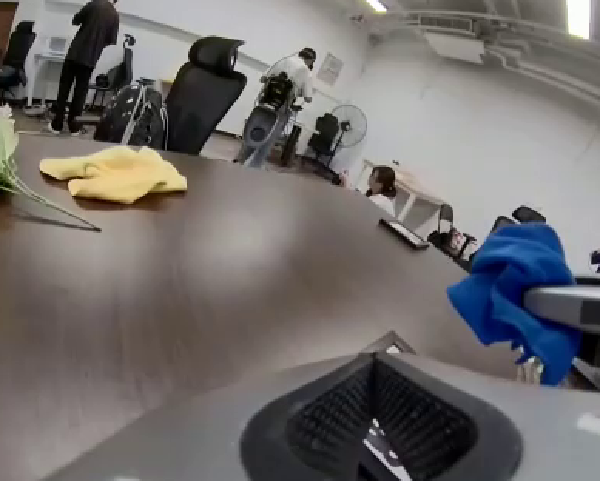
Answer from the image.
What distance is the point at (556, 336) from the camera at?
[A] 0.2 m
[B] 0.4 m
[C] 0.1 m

[C]

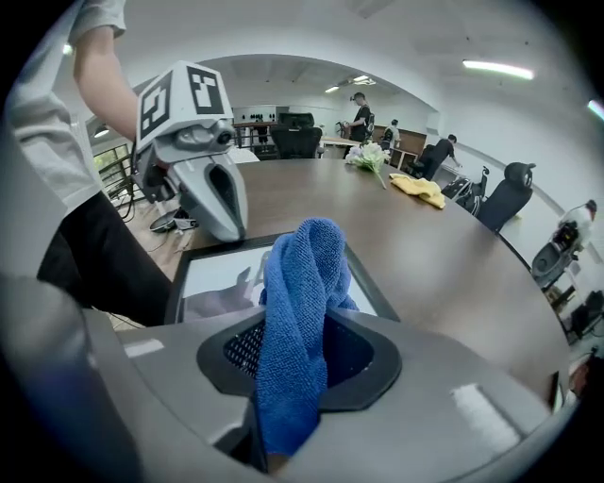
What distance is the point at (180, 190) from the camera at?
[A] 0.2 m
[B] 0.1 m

[B]

